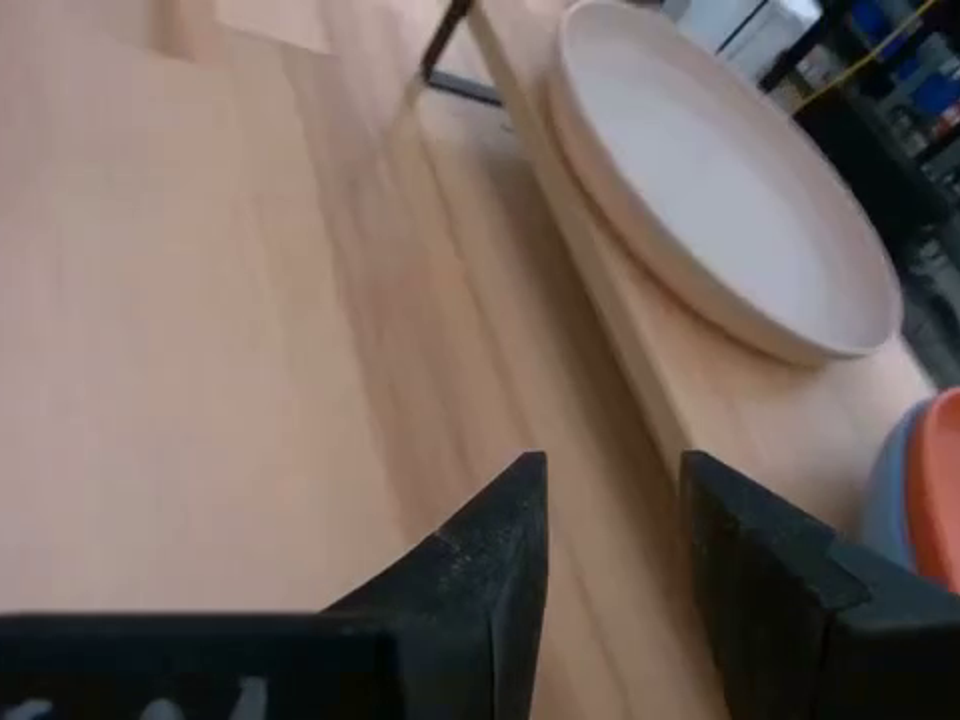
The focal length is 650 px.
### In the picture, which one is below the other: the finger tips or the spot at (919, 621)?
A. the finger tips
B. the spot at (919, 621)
B.

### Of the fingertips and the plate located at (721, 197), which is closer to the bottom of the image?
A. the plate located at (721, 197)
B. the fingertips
B.

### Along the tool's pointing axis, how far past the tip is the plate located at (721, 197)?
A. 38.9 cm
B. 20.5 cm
B.

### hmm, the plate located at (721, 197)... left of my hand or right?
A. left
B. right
B.

